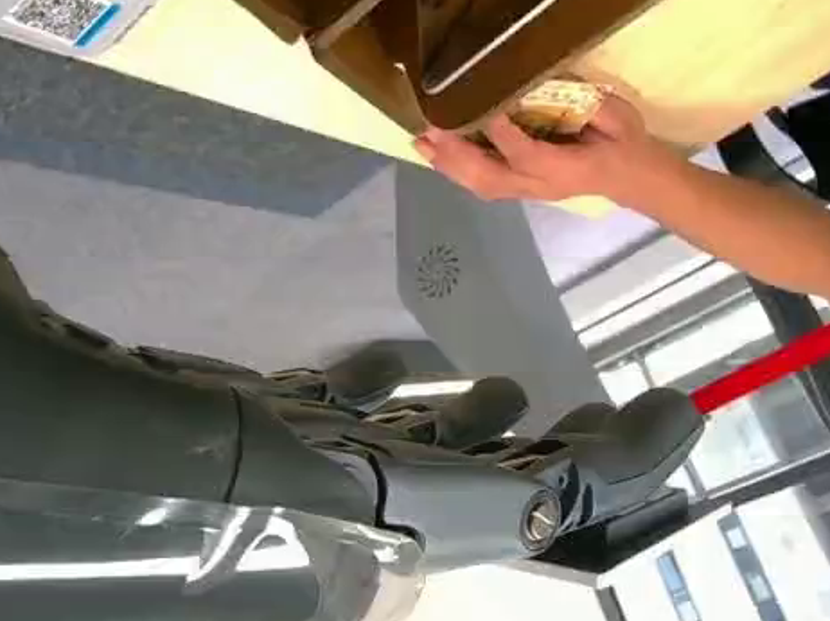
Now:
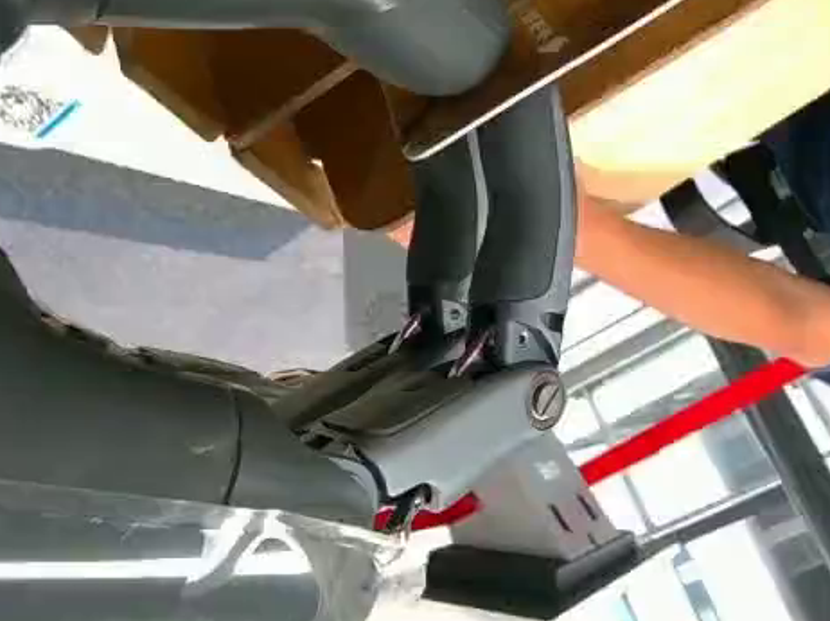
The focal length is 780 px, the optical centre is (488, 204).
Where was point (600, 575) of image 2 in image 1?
[650, 532]
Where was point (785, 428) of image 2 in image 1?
out of view
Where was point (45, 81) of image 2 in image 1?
out of view
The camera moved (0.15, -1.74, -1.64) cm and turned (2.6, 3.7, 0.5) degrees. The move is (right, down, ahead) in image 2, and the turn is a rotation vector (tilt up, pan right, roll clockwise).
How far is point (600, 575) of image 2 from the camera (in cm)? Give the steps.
Same point in image 1: (650, 532)
Lens distortion: small
Without the rotation = (650, 532) rotated by (-2.6, -3.7, -0.5) degrees = (604, 569)
Shift in y = 569 - 575 = -6 px, too small to triangulate
Depth ≈ 105.3 cm
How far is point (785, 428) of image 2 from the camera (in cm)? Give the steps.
Same point in image 1: out of view, so can't triangulate
Depth ≈ 266.4 cm
